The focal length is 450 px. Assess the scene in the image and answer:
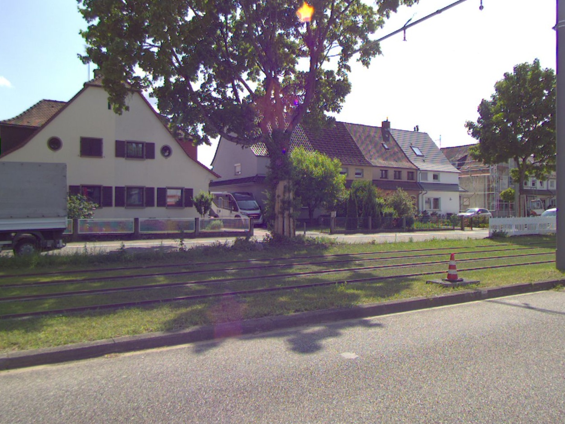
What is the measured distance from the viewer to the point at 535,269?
1082 cm

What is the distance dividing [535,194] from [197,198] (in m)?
49.4

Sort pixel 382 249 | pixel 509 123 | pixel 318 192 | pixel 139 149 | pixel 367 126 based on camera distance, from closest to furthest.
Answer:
pixel 382 249 → pixel 509 123 → pixel 139 149 → pixel 318 192 → pixel 367 126

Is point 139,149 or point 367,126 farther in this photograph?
point 367,126

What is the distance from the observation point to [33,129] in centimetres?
2488

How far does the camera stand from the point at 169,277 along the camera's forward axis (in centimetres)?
969

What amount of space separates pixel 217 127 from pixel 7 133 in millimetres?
16544

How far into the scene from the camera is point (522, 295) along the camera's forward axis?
8023 millimetres

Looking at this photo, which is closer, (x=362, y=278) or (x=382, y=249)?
(x=362, y=278)

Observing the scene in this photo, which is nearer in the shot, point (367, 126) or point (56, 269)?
point (56, 269)

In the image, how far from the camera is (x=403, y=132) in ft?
170

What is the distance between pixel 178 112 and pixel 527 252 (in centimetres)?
1332

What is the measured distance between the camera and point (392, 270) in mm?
11040

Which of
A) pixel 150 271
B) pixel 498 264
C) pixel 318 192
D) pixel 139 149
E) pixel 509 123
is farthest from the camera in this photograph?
pixel 318 192

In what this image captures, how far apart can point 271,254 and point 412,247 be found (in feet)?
19.2

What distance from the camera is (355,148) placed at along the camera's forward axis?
148 feet

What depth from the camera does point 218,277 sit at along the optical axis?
9612mm

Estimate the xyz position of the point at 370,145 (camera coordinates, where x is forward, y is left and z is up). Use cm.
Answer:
(4705, -914, 664)

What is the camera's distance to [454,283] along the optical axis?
8441 mm

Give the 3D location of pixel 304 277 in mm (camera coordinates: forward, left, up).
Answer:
(9734, -461, -1350)

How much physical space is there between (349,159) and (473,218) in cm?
1196

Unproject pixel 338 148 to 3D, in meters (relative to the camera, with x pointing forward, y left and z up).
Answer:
(44.08, -5.49, 6.01)

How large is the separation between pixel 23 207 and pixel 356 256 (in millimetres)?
9810
